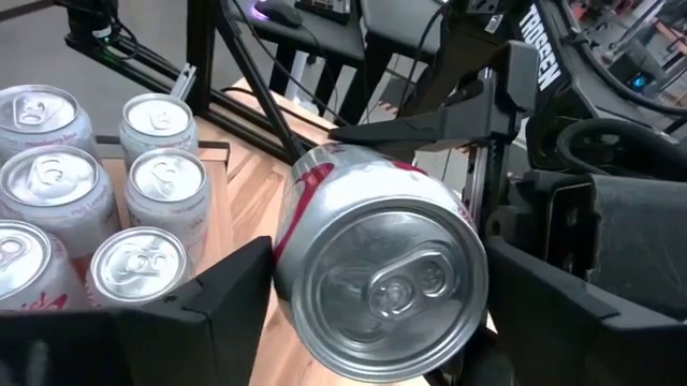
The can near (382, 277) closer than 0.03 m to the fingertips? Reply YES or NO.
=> YES
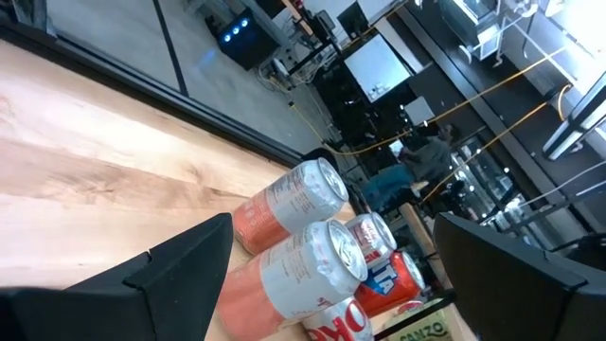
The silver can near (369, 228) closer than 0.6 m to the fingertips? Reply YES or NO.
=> YES
